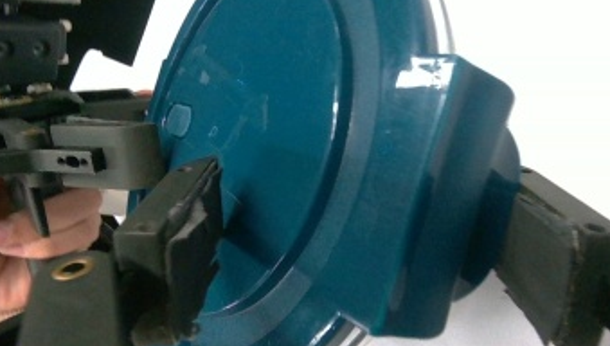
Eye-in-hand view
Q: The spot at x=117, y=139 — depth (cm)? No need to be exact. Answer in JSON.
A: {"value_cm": 14}
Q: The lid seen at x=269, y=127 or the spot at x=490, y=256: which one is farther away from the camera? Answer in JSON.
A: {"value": "lid seen at x=269, y=127"}
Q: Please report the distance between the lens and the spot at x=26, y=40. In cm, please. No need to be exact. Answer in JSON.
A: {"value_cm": 18}
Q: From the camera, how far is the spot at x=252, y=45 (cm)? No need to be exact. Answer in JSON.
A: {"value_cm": 12}
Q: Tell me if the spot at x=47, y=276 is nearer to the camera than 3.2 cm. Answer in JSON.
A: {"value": false}
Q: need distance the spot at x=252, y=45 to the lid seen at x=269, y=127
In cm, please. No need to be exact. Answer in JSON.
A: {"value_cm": 3}
